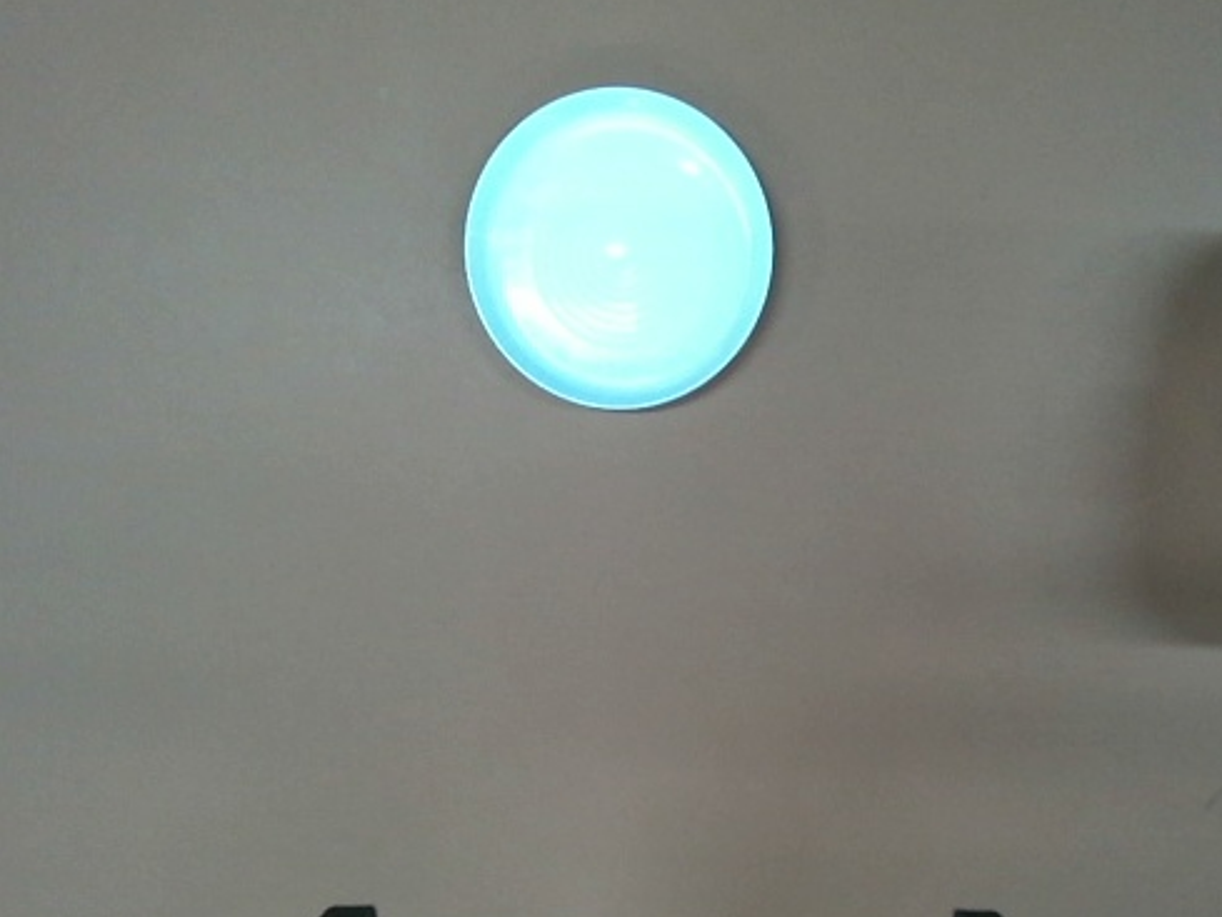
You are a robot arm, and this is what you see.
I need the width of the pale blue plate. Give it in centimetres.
18.6 centimetres.
